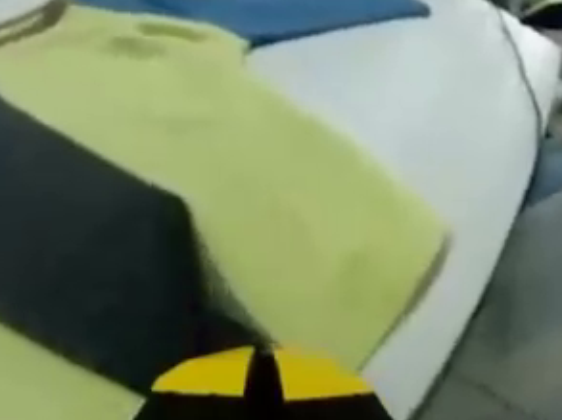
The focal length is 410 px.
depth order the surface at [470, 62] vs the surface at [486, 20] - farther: The surface at [486, 20]
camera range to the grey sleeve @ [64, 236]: 8 inches
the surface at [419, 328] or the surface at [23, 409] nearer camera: The surface at [23, 409]
